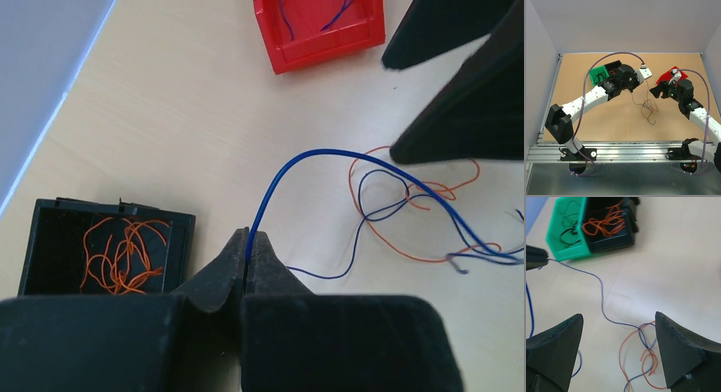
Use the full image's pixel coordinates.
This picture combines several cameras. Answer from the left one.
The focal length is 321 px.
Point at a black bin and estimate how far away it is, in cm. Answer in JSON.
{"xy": [181, 245], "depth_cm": 35.3}
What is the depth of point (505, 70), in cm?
9.5
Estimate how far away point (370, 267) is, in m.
0.326
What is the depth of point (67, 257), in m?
0.399
